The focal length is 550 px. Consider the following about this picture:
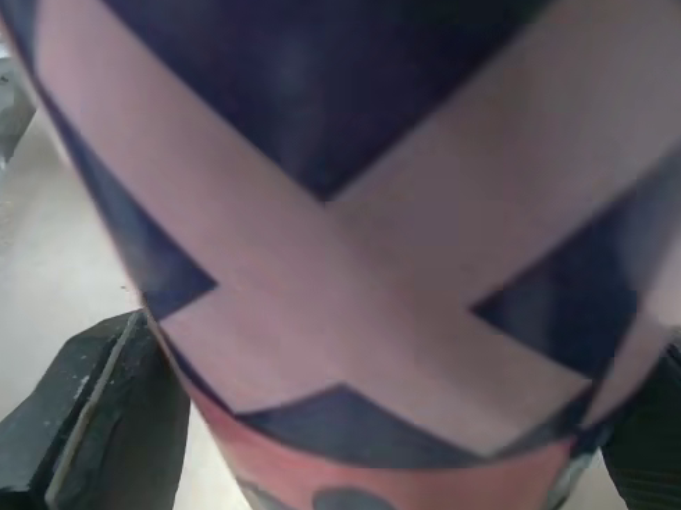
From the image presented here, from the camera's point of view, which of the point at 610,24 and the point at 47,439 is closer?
the point at 610,24

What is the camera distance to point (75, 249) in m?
0.203

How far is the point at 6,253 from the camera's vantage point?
20.6cm

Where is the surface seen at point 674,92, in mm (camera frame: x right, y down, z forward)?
(23, -11, 38)

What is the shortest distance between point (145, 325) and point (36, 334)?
0.124 m

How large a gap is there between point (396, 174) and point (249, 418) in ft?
0.104

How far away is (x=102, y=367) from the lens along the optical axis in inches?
2.60

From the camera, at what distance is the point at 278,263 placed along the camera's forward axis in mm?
42

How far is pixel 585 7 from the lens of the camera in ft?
0.110

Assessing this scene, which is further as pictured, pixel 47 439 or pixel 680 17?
pixel 47 439

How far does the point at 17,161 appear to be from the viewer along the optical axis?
0.253 meters

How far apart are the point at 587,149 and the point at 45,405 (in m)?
0.061

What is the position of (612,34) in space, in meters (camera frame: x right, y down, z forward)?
(0.017, -0.014, 0.035)

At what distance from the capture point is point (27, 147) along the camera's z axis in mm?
262

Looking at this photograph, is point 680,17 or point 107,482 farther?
point 107,482

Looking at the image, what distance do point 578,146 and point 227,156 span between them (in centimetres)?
2.5

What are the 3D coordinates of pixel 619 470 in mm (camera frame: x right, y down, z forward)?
(40, 31, 77)

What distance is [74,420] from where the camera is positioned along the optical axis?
0.059 metres

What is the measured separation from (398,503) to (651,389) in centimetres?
3.8

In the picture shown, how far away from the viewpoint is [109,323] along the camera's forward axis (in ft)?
0.247
